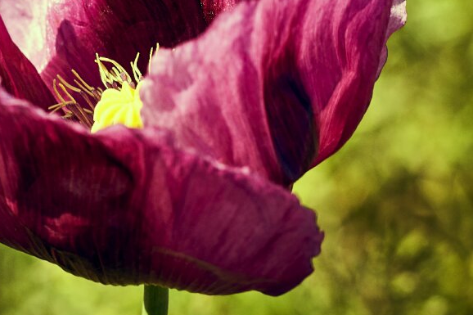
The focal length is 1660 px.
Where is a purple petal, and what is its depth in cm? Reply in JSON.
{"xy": [92, 192], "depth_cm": 26.4}
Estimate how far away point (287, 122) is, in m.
0.277
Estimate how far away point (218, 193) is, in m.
0.251
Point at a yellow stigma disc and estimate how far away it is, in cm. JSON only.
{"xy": [119, 108], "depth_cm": 31.7}
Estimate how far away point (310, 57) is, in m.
0.278
